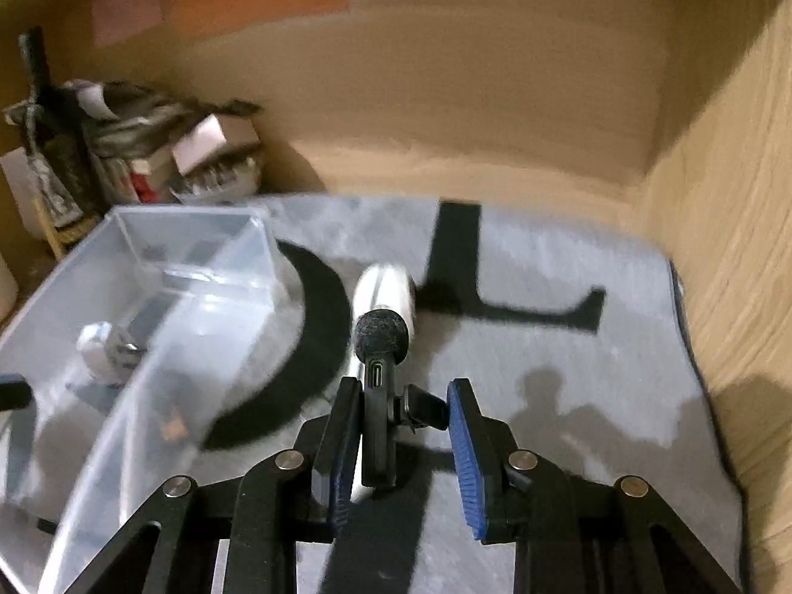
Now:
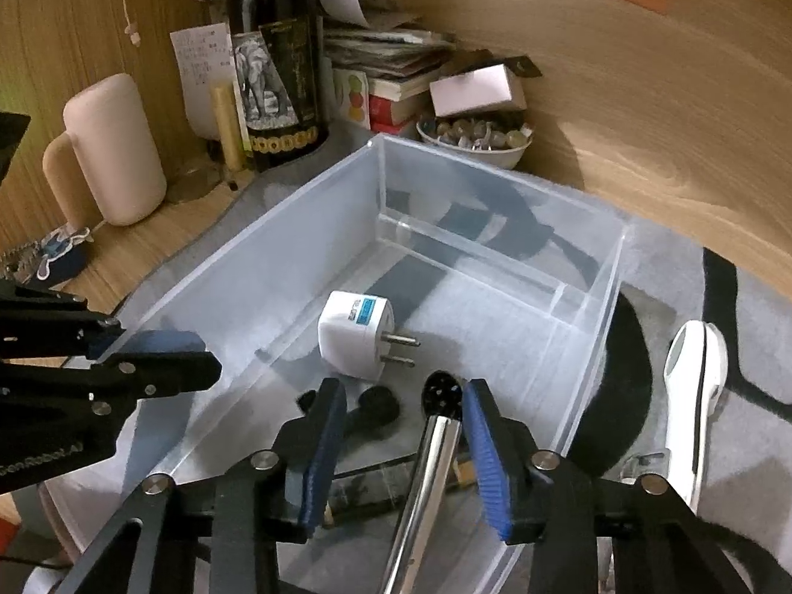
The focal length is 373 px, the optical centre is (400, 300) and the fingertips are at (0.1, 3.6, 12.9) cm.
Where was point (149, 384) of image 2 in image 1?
out of view
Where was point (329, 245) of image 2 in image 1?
[105, 300]
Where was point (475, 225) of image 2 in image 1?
[208, 253]
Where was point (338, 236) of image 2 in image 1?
[108, 292]
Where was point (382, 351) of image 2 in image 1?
[122, 360]
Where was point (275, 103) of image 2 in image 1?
[63, 203]
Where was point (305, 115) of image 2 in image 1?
[86, 206]
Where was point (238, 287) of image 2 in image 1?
[48, 343]
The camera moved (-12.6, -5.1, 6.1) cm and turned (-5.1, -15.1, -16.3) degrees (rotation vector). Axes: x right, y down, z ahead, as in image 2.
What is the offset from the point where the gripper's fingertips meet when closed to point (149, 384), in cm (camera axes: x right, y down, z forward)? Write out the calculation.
Match in image 1: out of view, so can't triangulate
Depth by eye ~ 11.8 cm
Right of the camera ~ -9.8 cm
Down from the camera ~ 3.2 cm
Offset = (right, down, depth) - fingertips = (-9.8, 3.2, 11.8) - (0.1, 3.6, 12.9) = (-9.9, -0.4, -1.1) cm
If I closed now, would that point be between the fingertips? no
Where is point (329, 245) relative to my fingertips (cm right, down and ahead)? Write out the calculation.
Match in image 1: (105, 300)
Lens distortion: too large to triangulate
Depth by eye ~ 22.5 cm
Right of the camera = (x - centre x) * depth / focal length = (329 - 400) * 22.5 / 373 = -4.3 cm
Down from the camera = (y - centre y) * depth / focal length = (245 - 300) * 22.5 / 373 = -3.3 cm
Offset = (right, down, depth) - fingertips = (-4.3, -3.3, 22.5) - (0.1, 3.6, 12.9) = (-4.4, -6.9, 9.6) cm
If I closed now, would that point be between the fingertips? no
